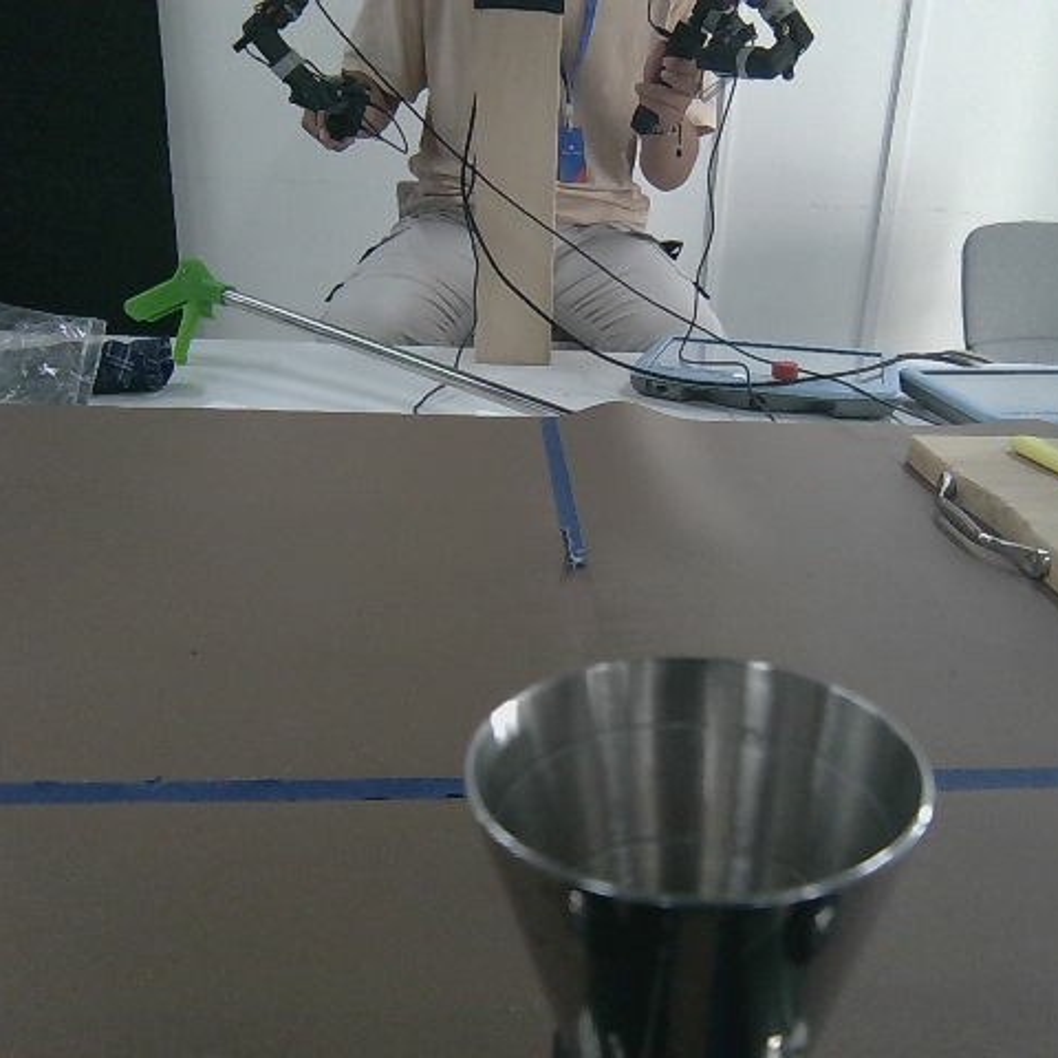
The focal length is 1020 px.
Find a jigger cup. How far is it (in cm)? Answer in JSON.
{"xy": [695, 821], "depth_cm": 21.4}
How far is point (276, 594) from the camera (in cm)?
41.5
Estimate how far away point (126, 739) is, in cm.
31.7
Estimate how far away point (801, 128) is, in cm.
247.0
